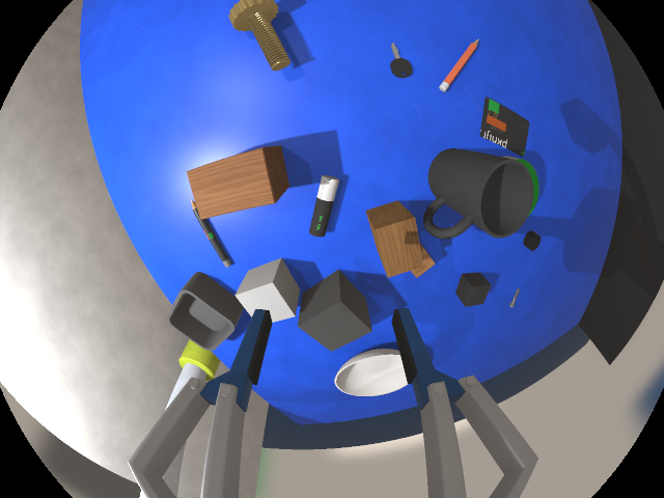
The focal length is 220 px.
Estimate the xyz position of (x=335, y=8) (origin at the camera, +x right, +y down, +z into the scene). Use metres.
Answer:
(0.004, -0.254, 0.138)

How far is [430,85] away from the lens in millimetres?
179

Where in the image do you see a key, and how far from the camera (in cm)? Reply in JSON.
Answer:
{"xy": [399, 64], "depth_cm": 16.8}

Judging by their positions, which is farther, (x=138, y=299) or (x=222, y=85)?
(x=138, y=299)

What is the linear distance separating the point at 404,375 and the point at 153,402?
1.711ft

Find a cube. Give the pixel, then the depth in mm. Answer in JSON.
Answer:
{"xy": [334, 312], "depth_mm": 234}

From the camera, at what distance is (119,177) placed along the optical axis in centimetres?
21.1

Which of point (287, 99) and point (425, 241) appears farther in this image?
point (425, 241)

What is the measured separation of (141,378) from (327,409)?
0.457m

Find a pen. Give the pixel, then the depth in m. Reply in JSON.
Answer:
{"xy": [212, 237], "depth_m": 0.250}

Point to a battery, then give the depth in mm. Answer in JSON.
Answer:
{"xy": [324, 205], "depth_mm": 225}

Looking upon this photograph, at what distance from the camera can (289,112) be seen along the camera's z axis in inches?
7.73

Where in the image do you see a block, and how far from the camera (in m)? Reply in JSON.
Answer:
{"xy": [395, 238], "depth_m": 0.200}

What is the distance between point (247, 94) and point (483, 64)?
0.911ft

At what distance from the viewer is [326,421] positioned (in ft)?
1.777

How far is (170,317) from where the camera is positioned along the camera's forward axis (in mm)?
277

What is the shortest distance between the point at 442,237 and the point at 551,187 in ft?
0.882

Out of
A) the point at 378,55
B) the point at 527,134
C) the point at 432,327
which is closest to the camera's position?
the point at 378,55

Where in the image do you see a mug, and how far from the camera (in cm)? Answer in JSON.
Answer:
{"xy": [466, 188], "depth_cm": 15.5}

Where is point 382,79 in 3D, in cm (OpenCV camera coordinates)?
(5.2, -17.4, 17.9)

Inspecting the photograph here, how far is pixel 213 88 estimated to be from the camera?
0.579 ft

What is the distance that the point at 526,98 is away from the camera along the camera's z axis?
16.7 cm

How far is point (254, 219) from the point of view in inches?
9.84
